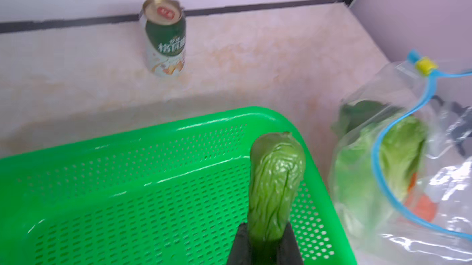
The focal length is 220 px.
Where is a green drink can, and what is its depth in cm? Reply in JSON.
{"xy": [162, 19], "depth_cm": 31.7}
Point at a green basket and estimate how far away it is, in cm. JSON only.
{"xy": [88, 229], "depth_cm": 27.3}
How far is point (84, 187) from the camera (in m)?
0.261
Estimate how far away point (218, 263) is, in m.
0.296
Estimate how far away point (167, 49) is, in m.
0.342
